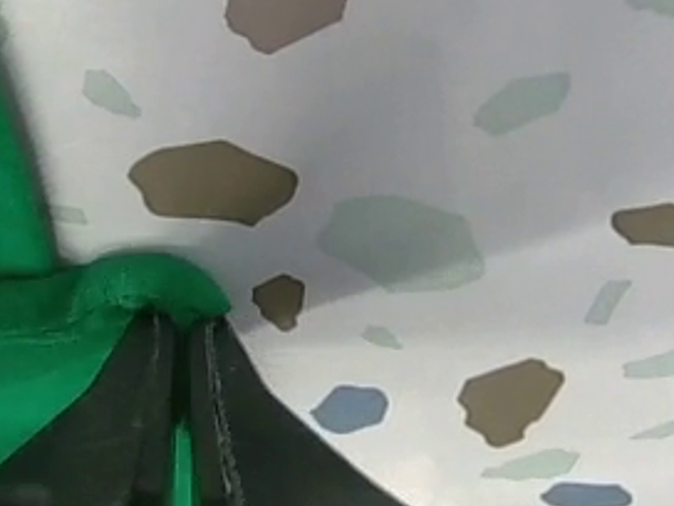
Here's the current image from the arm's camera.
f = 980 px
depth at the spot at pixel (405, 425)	6.7 inches
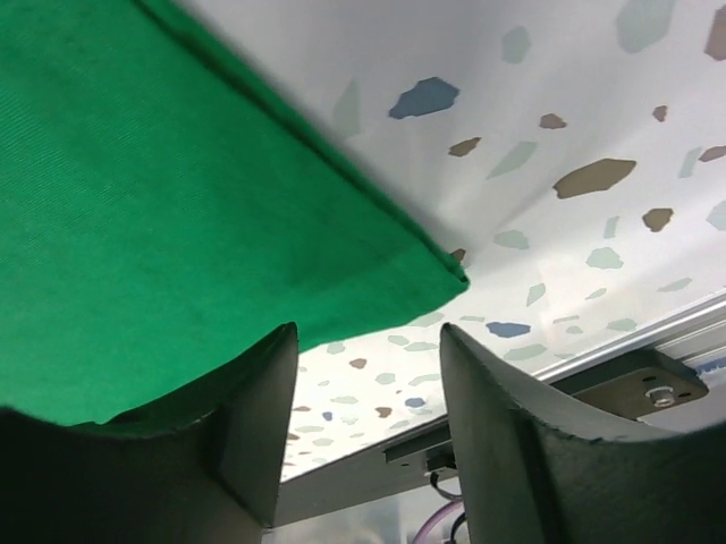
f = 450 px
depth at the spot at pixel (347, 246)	5.5 inches
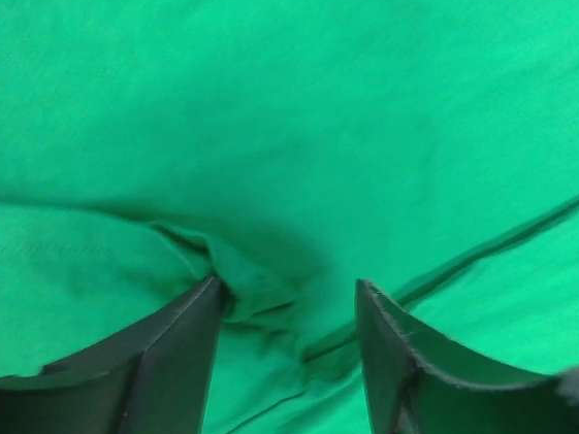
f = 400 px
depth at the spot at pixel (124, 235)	6.1 inches
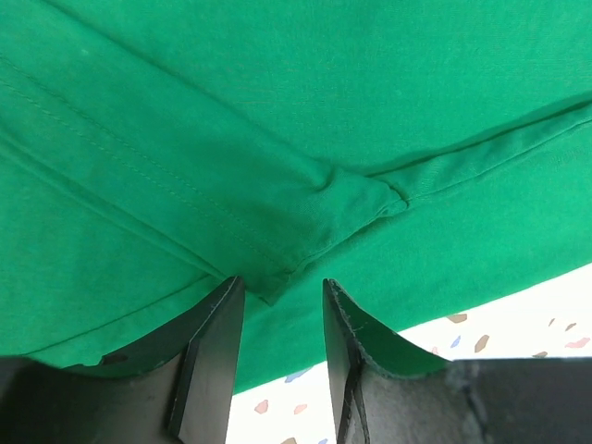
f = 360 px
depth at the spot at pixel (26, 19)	4.3 inches
